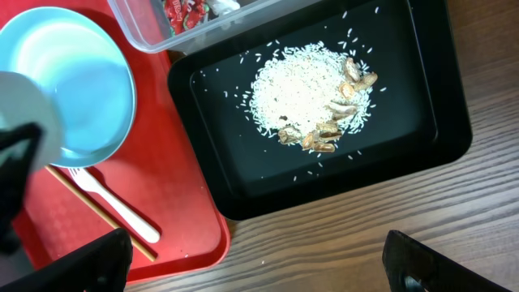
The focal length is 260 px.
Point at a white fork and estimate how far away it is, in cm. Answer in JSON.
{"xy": [85, 181], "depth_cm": 34.3}
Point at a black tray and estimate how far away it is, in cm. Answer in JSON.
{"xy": [413, 138], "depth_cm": 29.1}
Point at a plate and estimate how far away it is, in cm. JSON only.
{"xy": [58, 49], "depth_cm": 31.3}
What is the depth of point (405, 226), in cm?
31.6
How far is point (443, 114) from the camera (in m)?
0.273
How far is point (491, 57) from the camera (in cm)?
26.7
